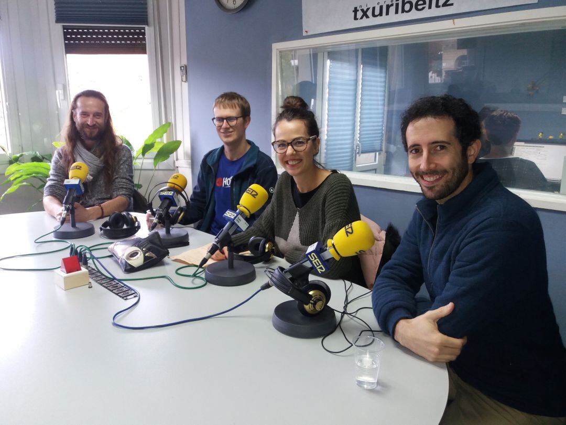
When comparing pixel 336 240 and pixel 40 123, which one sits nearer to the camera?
pixel 336 240

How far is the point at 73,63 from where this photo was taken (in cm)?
378

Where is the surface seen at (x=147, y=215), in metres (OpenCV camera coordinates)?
(-0.72, 0.02, 2.15)

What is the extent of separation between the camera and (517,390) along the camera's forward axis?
110 centimetres

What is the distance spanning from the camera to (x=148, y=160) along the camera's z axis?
4004 mm

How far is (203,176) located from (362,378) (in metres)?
1.78

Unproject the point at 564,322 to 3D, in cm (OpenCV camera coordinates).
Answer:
(145, 57, 210)

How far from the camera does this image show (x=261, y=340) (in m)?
1.06

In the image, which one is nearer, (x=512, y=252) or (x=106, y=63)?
(x=512, y=252)

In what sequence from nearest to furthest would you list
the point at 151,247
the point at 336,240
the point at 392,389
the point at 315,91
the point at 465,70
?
the point at 392,389 < the point at 336,240 < the point at 151,247 < the point at 465,70 < the point at 315,91

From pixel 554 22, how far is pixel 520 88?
1.07 feet

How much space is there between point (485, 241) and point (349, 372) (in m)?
0.47

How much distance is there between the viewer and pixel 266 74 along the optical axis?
3236 mm

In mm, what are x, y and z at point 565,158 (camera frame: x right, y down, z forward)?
(1427, -271, 2055)

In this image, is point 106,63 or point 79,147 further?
point 106,63

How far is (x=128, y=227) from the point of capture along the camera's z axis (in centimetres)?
196

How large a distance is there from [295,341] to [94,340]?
0.52 m

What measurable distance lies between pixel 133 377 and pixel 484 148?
6.97 ft

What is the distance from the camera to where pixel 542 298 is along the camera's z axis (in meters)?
1.11

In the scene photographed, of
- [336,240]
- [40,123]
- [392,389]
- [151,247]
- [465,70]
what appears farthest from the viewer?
[40,123]

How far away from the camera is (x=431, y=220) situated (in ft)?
4.13

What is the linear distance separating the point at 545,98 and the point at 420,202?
4.28 feet

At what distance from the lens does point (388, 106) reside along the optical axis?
2.68 metres
